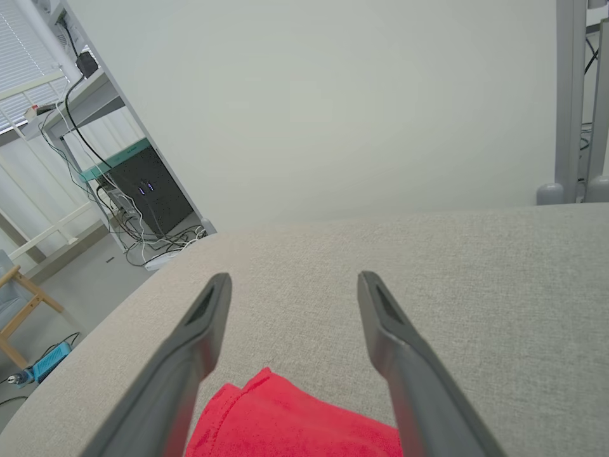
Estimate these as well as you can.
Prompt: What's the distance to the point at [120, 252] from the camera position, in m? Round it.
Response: 1.92 m

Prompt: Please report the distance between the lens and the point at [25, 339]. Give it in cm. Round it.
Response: 141 cm

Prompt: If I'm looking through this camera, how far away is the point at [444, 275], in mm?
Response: 285 mm

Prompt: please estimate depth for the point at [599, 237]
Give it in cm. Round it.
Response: 26 cm

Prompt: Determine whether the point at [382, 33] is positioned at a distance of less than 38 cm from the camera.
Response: No

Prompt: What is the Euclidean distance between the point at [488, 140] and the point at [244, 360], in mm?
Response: 540 mm

